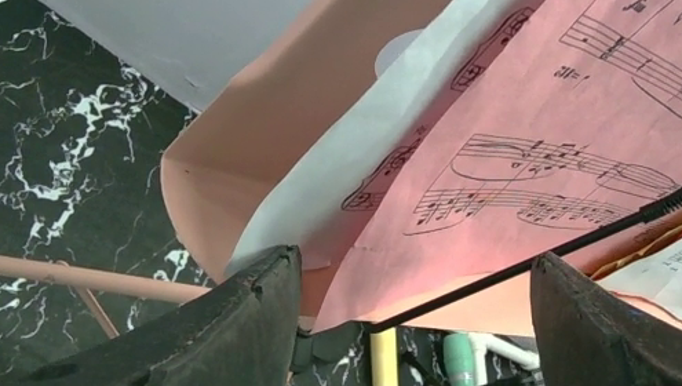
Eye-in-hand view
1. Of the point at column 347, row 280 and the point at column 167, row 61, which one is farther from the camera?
the point at column 167, row 61
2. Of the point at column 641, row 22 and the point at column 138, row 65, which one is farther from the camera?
the point at column 138, row 65
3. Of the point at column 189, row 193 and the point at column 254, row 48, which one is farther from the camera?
the point at column 254, row 48
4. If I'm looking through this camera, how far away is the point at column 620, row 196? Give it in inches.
roughly 7.8 in
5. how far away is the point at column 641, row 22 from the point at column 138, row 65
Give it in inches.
roughly 27.8 in
